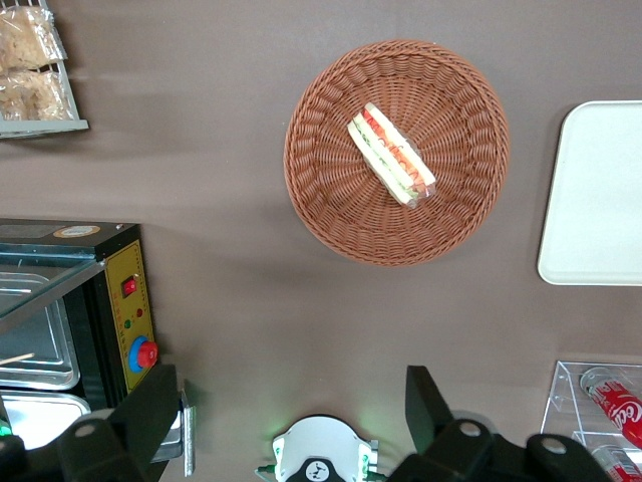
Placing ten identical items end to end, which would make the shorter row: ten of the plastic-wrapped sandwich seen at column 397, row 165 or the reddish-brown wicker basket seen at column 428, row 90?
The plastic-wrapped sandwich.
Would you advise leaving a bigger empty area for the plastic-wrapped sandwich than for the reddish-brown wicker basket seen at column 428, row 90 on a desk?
No.
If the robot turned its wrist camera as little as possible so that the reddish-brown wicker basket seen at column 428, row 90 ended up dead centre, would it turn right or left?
Right.
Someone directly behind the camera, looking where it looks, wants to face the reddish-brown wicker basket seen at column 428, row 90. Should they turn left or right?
Right.
